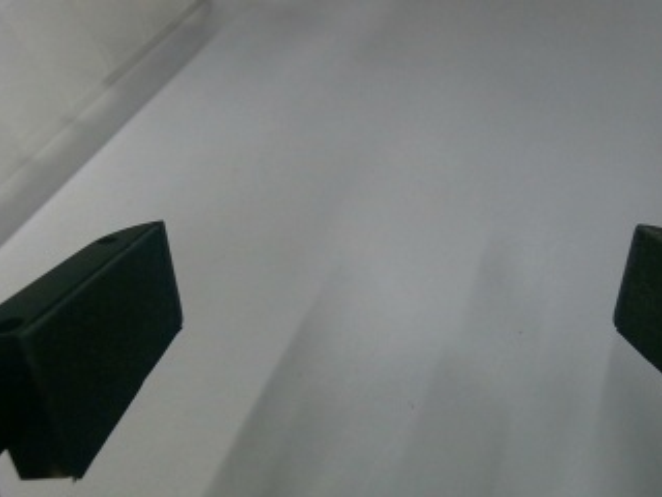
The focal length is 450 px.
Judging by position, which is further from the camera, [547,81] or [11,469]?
[547,81]

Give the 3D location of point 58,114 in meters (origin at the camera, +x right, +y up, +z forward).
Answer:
(-0.112, 0.055, 0.194)

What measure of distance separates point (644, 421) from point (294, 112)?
16.2cm

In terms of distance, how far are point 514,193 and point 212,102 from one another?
0.433ft

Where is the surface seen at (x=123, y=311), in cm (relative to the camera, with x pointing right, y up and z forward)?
(-3.2, -1.0, 7.2)

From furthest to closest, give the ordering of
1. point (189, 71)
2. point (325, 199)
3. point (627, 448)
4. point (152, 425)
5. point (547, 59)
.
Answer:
point (189, 71) → point (547, 59) → point (325, 199) → point (152, 425) → point (627, 448)

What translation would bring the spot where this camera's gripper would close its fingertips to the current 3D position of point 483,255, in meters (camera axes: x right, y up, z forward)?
(0.031, 0.000, 0.034)

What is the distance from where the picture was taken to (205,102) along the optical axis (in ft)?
0.655

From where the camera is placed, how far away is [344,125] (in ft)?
0.600

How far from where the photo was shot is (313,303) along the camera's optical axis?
0.144 meters

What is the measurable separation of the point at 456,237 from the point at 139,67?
0.553 ft

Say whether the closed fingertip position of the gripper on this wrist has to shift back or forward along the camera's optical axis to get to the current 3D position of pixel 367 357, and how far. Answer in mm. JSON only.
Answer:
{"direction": "forward", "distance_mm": 22}

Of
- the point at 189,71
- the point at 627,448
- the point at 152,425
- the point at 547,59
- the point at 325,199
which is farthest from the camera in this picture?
the point at 189,71

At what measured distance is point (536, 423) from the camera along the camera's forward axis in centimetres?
11.6

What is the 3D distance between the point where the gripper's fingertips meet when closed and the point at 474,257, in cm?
4.5

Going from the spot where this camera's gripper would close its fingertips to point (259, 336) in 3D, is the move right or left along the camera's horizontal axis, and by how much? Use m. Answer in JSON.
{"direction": "left", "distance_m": 0.040}

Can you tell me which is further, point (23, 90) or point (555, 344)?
point (23, 90)

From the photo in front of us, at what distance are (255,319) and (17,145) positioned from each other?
4.88 inches

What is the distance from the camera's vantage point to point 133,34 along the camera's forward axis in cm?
20.8

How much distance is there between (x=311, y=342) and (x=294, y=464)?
0.111 feet

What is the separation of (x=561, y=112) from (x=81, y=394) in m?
0.183

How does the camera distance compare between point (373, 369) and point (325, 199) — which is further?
point (325, 199)

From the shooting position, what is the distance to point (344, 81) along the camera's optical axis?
0.197 meters

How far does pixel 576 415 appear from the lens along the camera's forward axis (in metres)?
0.116

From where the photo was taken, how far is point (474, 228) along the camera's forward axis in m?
0.150

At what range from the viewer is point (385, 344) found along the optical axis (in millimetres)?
134

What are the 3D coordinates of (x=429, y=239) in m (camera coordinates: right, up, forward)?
(0.034, 0.003, 0.151)
